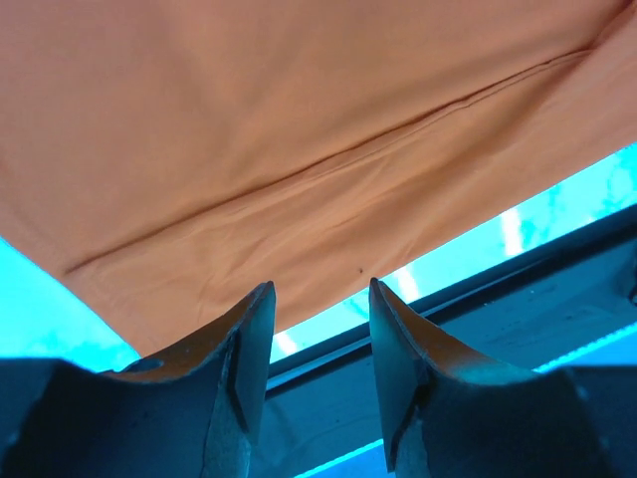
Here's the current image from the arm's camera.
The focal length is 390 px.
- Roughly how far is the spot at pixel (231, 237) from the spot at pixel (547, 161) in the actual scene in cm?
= 22.9
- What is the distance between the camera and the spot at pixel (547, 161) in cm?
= 27.8
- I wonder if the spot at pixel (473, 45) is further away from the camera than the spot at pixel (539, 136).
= nope
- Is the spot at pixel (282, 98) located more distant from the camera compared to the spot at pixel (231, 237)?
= nope
